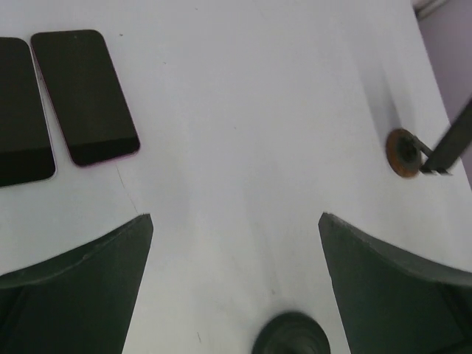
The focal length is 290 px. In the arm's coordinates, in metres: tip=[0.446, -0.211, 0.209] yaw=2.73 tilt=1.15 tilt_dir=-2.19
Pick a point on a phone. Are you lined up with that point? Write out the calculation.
Phone: at (74, 62)
Where the gripper would land if it went straight down: (164, 230)
Gap right in the image ≈ -0.106 m
Gap up in the image ≈ 0.174 m
Image right, in the arm's axes = (cos(yaw), sin(yaw)) = (cos(2.73), sin(2.73)) = (-0.916, 0.400)
Image up, in the arm's axes = (-sin(yaw), cos(yaw)) = (-0.400, -0.916)
Move = gap right × image right + gap up × image up = -0.106 × (-0.916, 0.400) + 0.174 × (-0.400, -0.916) = (0.027, -0.202) m
Goal = tip + move = (0.446, -0.211) + (0.027, -0.202) = (0.473, -0.413) m
Length of the move = √(0.027² + (-0.202)²) = 0.204 m
Lined up (within 0.02 m)? 0.204 ≥ 0.02, so no
